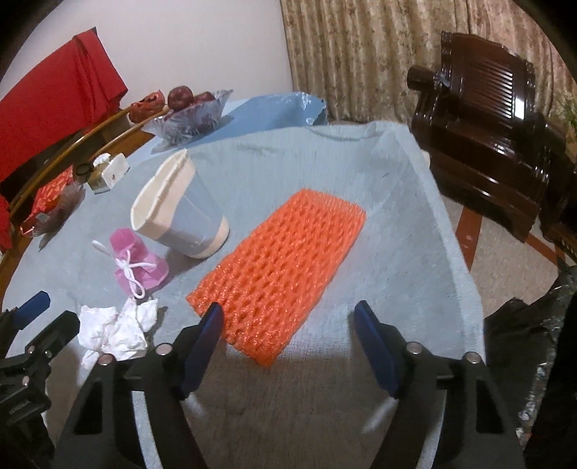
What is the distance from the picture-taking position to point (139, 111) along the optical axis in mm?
884

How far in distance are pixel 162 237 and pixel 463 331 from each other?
190 mm

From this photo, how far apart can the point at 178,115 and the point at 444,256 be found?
528mm

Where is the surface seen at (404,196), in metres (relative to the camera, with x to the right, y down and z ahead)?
(0.095, -0.041, 0.160)

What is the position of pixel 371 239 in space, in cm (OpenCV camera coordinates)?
(6.2, -0.5, 15.7)

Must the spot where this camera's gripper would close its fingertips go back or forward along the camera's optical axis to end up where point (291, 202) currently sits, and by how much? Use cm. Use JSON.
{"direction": "forward", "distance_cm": 4.4}

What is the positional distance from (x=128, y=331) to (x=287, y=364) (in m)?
0.11

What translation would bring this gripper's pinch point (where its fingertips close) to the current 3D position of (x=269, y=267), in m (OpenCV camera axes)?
(-0.013, -0.023, 0.009)

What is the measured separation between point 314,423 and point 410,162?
0.21 metres

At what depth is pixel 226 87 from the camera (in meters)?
1.48

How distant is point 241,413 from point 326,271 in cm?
9.9

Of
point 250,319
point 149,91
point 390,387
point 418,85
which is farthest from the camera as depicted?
point 149,91

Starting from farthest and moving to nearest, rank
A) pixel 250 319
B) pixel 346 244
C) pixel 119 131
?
pixel 119 131 → pixel 346 244 → pixel 250 319

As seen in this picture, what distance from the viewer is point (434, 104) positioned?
28.53 inches

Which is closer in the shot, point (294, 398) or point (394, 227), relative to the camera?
point (294, 398)

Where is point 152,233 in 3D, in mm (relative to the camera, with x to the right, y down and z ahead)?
(-89, -8, 124)

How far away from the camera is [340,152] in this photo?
0.25 metres

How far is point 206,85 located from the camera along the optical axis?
1.35 m

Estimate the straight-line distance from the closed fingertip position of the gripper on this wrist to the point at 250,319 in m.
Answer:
0.03

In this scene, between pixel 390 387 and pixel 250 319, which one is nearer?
pixel 390 387

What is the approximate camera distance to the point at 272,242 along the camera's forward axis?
0.494 feet

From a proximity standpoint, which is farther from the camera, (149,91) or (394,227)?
(149,91)

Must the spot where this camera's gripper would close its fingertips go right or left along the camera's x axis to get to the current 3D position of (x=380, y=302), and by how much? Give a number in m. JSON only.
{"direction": "right", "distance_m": 0.055}

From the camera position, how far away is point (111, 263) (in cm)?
20.4

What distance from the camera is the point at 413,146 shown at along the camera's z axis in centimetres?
20.1

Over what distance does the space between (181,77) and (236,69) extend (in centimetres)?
52.1

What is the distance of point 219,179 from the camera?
0.26m
